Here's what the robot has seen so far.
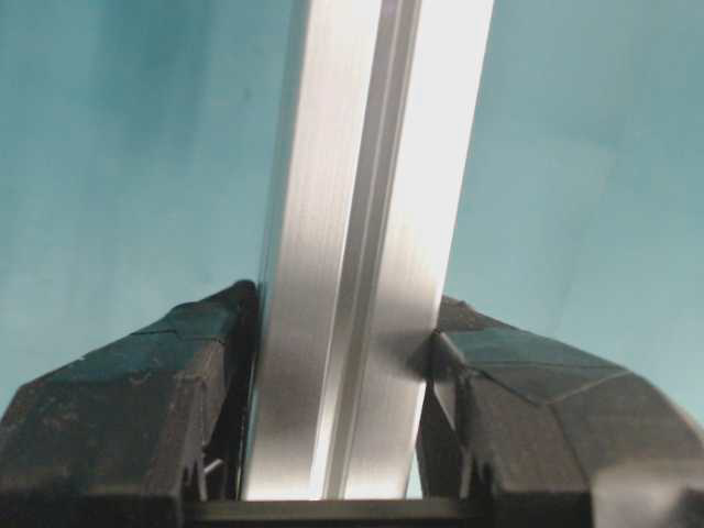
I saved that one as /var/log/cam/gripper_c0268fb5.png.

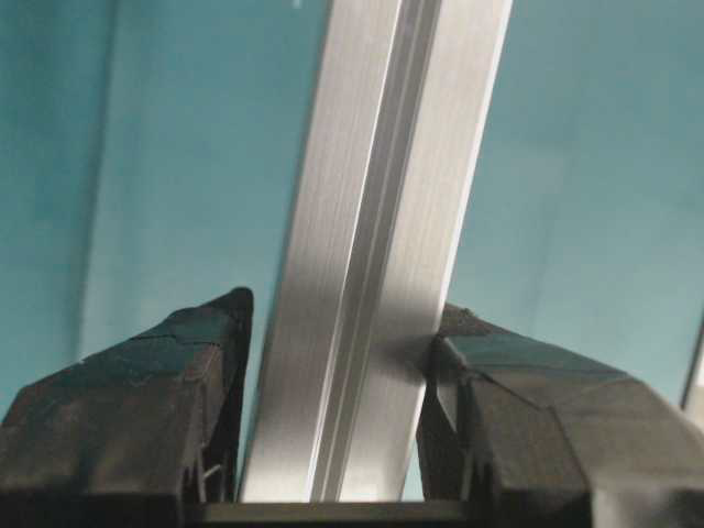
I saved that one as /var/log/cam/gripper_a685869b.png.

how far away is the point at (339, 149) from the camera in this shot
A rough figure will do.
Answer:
Somewhere near 11 cm.
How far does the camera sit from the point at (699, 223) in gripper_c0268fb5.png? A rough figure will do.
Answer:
It's roughly 37 cm from the lens.
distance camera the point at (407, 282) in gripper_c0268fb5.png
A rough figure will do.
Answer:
12 cm, roughly.
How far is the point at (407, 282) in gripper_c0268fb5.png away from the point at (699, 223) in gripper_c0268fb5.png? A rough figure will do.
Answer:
Close to 31 cm.
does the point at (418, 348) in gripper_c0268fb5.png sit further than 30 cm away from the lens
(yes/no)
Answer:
no
